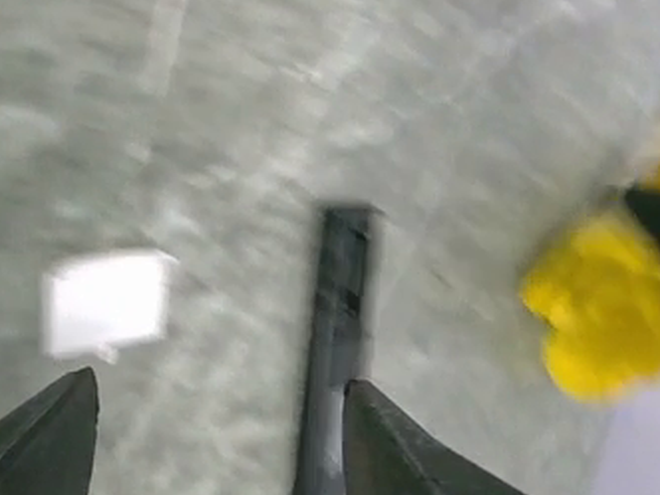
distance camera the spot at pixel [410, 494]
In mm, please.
Maybe 90 millimeters.
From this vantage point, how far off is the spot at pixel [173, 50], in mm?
279 millimeters, roughly.
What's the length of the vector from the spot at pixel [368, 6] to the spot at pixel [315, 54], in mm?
That's roughly 42 millimeters.
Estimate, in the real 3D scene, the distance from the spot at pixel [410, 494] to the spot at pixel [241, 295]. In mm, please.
roughly 241 millimeters
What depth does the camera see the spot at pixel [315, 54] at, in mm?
About 339 millimeters.
